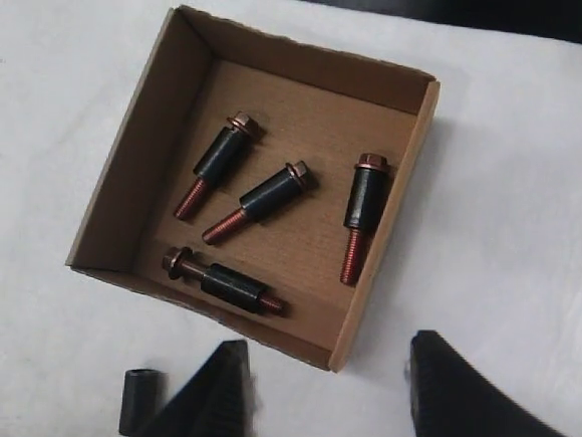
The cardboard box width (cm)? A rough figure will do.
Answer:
Measured across, the cardboard box comes to 15 cm.
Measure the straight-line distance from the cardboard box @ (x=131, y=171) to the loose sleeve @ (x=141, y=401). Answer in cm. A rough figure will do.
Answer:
The straight-line distance between the cardboard box and the loose sleeve is 13 cm.
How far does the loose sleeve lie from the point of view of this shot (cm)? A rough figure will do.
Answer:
The z-distance from the camera to the loose sleeve is 28 cm.
